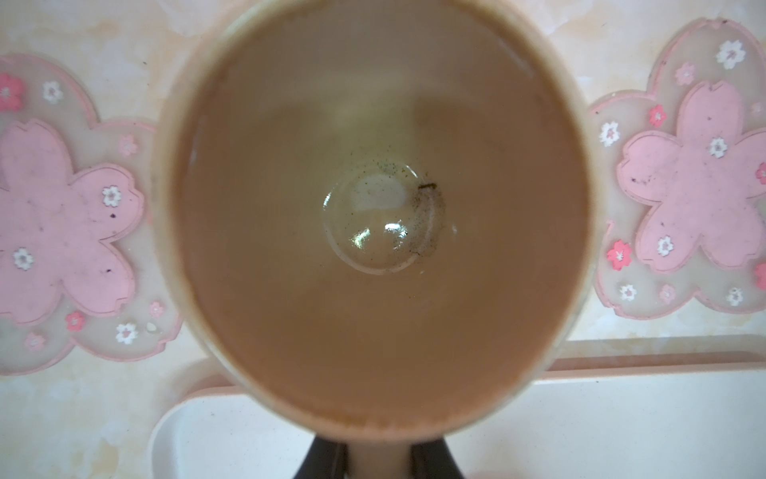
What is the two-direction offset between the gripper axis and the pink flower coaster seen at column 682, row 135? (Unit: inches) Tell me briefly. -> Move 6.7 in right and 2.6 in up.
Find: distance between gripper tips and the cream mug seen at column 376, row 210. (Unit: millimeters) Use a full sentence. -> From the end effector fingertips to the cream mug seen at column 376, row 210 it is 71 mm.
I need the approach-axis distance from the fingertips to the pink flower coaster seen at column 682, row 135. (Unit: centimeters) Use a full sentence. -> The fingertips would draw even with the pink flower coaster seen at column 682, row 135 after a forward move of 9.1 cm.
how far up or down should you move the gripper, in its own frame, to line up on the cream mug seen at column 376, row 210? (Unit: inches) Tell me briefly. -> You'd move 1.6 in up.
